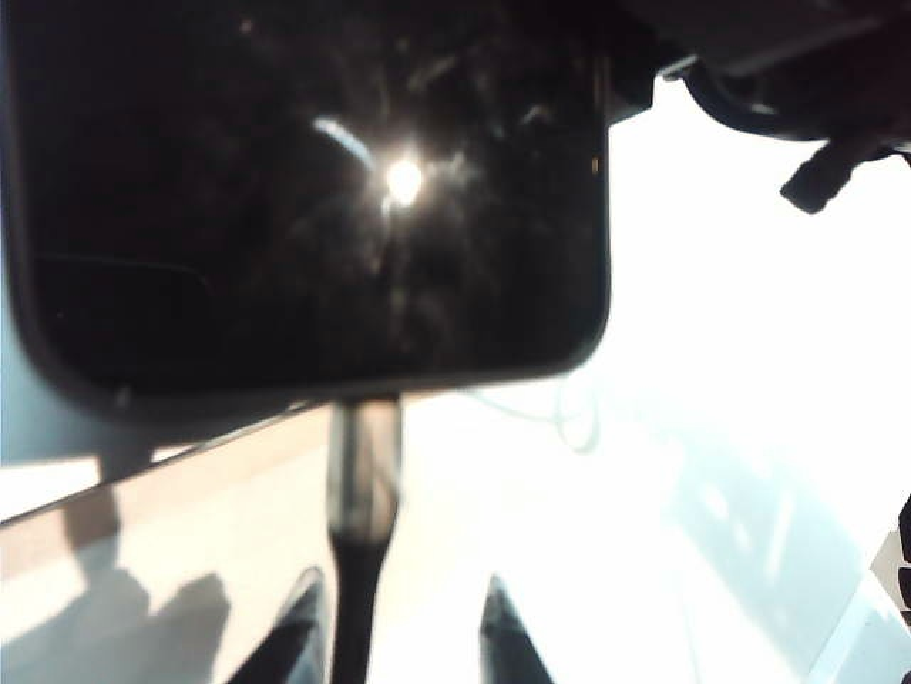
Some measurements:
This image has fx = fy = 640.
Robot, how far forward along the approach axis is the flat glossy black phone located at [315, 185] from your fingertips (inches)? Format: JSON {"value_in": 0.5}
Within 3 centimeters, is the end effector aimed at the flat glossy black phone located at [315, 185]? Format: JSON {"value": false}
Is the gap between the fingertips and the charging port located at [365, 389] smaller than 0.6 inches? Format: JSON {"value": false}
